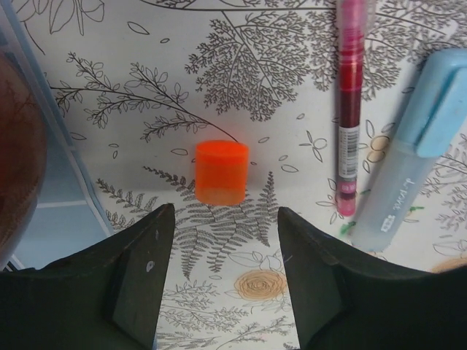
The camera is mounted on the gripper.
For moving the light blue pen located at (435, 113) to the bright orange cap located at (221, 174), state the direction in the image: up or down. Down
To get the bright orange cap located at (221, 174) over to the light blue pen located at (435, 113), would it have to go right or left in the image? Right
